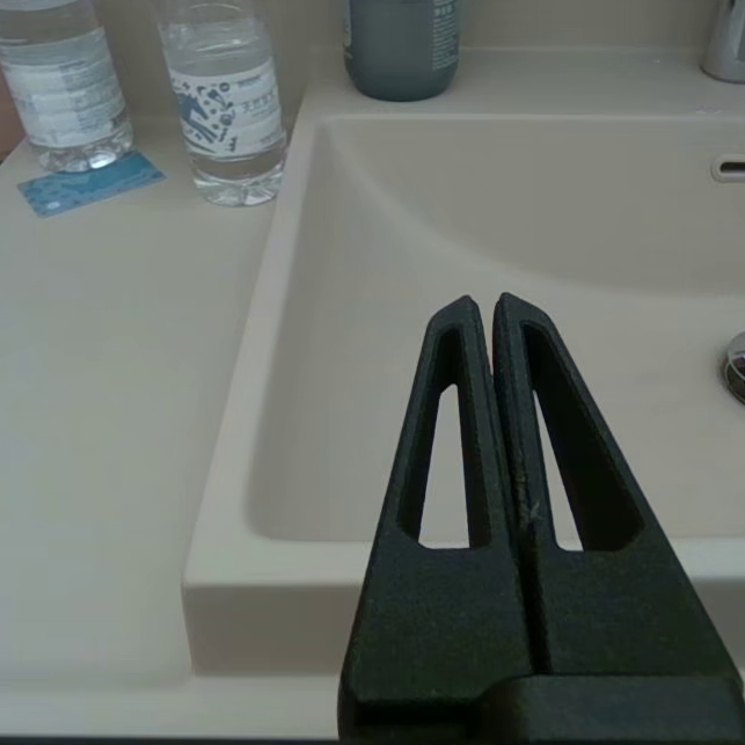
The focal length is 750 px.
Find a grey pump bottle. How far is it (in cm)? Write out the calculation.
Position in the image: (389, 51)
Edges: (345, 15), (459, 15)
Size in the image = 459 - 345 = 114 px
Real size ~ 6.9 cm
Distance = focal length * real size / size in the image = 750 * 6.9 / 114 = 45.4 cm
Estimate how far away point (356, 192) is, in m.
0.470
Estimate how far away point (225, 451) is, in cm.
24.5
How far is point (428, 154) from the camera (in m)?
0.472
